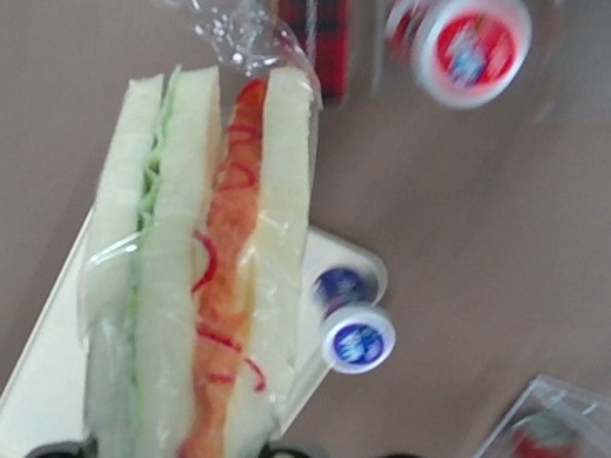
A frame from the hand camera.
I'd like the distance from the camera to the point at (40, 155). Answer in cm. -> about 50.3 cm
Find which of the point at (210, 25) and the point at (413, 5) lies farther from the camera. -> the point at (210, 25)
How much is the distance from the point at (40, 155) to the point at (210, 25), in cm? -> about 17.6 cm
